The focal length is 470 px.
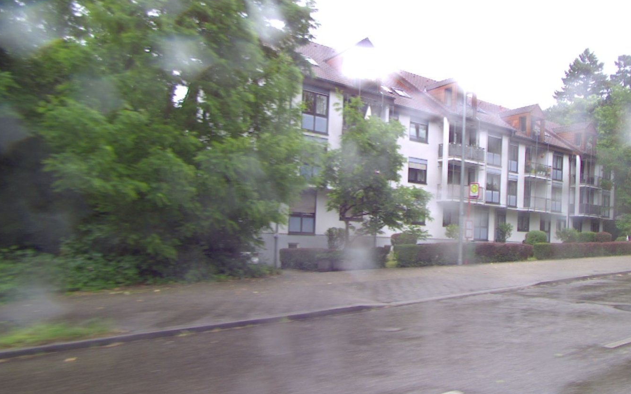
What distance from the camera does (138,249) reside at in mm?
11922

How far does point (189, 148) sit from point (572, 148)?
4053 cm

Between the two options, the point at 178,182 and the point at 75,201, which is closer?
the point at 178,182

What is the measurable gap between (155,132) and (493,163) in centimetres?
2809

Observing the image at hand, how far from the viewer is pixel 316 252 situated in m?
19.3

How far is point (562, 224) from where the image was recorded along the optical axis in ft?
120

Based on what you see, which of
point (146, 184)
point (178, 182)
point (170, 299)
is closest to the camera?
point (170, 299)

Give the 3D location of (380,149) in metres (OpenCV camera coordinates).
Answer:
(2.45, -1.68, 17.38)

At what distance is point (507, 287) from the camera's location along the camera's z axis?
38.2 feet

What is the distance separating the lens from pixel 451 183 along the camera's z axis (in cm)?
3100

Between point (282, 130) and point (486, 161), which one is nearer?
point (282, 130)

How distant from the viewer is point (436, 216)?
32.2 metres

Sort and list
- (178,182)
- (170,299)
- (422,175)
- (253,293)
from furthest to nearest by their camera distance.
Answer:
(422,175), (178,182), (253,293), (170,299)

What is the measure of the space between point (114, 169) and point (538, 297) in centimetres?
984

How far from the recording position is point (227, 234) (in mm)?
14039

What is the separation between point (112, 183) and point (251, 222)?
353 centimetres

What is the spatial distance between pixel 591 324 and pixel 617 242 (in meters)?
28.8

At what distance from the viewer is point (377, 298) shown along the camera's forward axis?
31.2 feet

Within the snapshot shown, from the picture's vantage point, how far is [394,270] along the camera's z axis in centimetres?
1421

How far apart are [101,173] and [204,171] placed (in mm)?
2285

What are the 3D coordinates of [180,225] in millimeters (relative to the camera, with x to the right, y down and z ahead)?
(-3380, 719, 12113)

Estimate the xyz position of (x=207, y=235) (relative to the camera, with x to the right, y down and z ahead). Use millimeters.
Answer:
(-2945, 1036, 13118)

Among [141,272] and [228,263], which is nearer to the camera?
[141,272]
